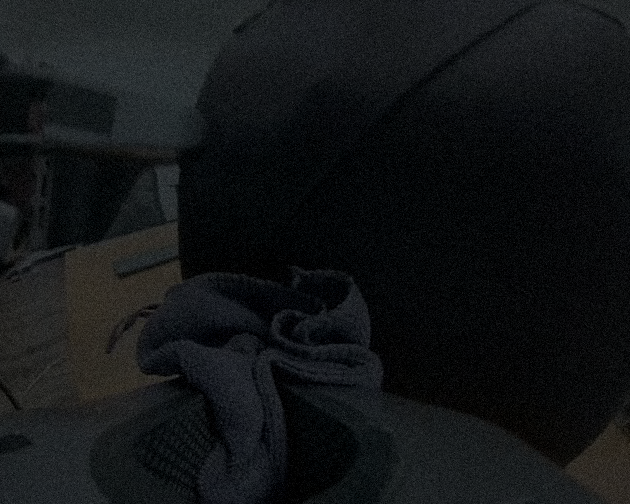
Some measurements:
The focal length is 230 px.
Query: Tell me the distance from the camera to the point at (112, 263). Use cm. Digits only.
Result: 34.6
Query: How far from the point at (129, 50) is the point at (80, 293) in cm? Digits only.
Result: 364.0
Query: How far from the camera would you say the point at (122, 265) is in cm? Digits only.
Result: 33.9
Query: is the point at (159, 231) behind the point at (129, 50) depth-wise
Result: No
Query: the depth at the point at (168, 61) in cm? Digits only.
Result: 230.9
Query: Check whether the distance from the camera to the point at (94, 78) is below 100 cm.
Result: No
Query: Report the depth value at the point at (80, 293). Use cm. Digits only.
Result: 26.4
